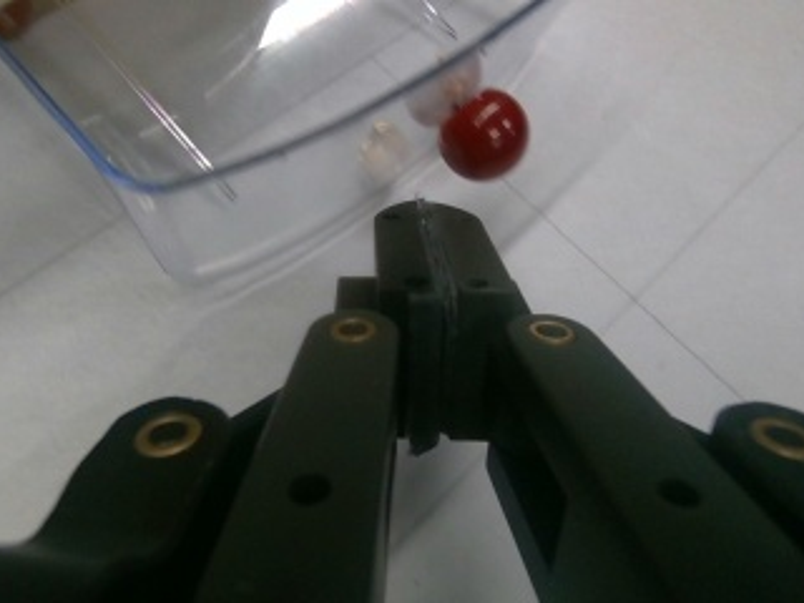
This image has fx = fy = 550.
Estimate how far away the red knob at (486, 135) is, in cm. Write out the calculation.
Actual size ≈ 1.7 cm
Edges: (453, 169), (519, 103)
Size in the image = √((519 - 453)² + (169 - 103)²) = 93 px
Distance = focal length × actual size / size in the image = 550 × 1.7 / 93 = 10.1 cm
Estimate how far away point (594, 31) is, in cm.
15.7
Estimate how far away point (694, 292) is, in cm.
12.9
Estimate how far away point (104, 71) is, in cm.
13.9
